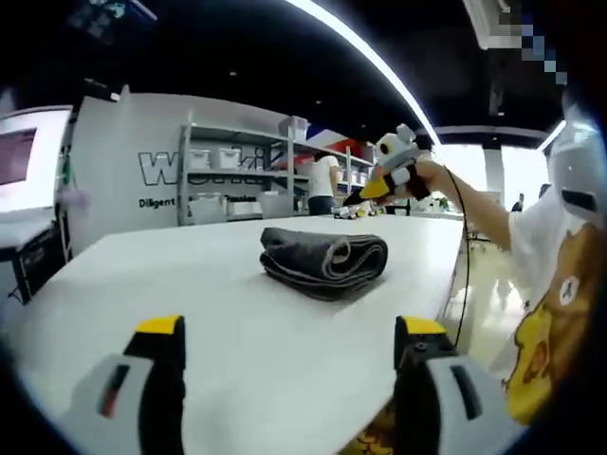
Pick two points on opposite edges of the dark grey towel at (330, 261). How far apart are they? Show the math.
True span ≈ 22.1 cm
Edges: (261, 256), (385, 265)
Apparent span = √((385 - 261)² + (265 - 256)²) = 124 px
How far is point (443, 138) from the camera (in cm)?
432.5
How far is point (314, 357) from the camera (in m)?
0.15
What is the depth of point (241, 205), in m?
2.47
